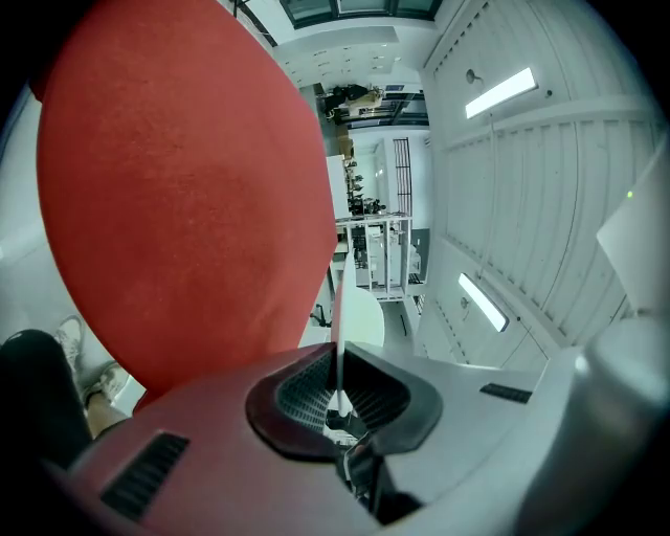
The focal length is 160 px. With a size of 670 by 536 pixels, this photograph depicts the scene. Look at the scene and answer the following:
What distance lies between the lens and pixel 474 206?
6.217 feet

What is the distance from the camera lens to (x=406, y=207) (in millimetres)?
5712

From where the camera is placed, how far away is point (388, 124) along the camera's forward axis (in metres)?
4.26

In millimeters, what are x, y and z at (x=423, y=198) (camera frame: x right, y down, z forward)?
(3435, -2693, 5454)

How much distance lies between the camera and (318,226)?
1.423ft

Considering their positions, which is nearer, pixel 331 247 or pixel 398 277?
pixel 331 247

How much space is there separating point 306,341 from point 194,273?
0.59m

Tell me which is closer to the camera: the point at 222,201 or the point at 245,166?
the point at 222,201

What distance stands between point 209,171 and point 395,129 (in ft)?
22.13

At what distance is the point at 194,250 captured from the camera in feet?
0.30

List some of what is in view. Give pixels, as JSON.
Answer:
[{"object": "plate", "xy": [337, 309]}, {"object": "table", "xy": [179, 190]}]

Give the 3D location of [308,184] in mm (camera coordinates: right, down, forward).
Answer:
(-67, -202, 360)

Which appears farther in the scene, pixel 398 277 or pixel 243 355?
pixel 398 277

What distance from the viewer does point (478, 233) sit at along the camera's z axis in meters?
1.91

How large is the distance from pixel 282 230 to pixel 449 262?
3646 mm

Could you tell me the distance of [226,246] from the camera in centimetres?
12.3

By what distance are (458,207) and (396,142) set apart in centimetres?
418.3

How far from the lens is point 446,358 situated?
289.2 centimetres
